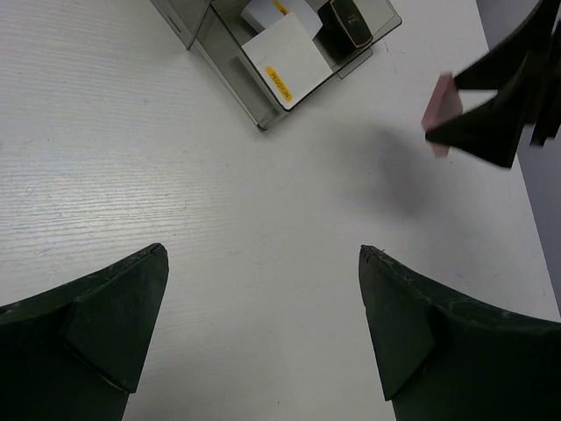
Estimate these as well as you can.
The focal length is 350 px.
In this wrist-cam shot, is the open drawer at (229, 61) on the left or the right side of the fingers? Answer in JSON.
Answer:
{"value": "left"}
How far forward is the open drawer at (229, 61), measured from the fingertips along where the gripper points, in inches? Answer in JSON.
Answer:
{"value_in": 8.9}
